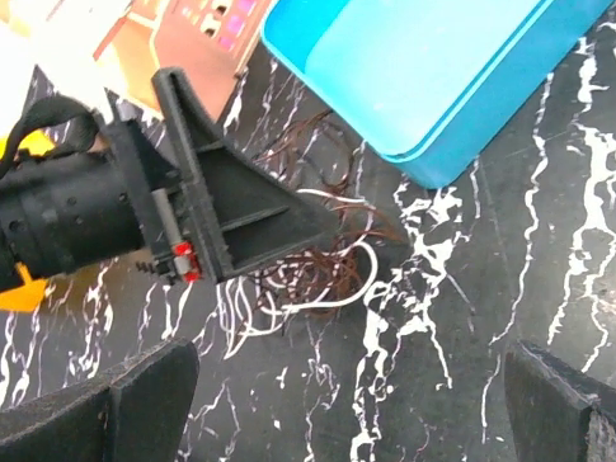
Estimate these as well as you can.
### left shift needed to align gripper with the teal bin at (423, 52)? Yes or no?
no

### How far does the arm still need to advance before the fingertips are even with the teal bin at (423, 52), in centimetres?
about 30.3 cm

